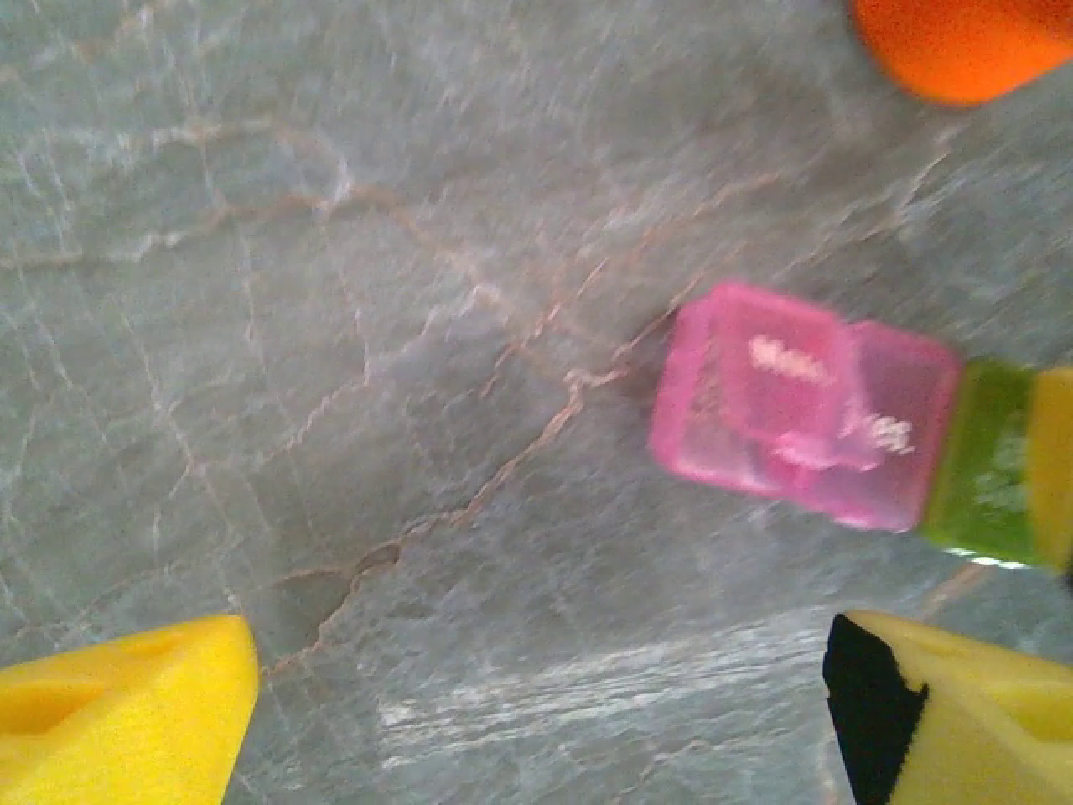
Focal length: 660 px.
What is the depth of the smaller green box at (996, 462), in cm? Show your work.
Actual size ≈ 3.9 cm
Opposite edges: (977, 552), (1017, 366)
Size in pixels = √((1017 − 977)² + (552 − 366)²) = 190 px
Depth = focal length × actual size / size in pixels = 660 × 3.9 / 190 = 13.5 cm
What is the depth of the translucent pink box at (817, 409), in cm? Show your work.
Actual size ≈ 5.8 cm
Opposite edges: (665, 367), (938, 444)
Size in pixels = √((938 − 665)² + (444 − 367)²) = 284 px
Depth = focal length × actual size / size in pixels = 660 × 5.8 / 284 = 13.5 cm
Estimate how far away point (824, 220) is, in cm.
15.4
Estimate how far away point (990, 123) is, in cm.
15.8
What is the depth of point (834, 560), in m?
0.157
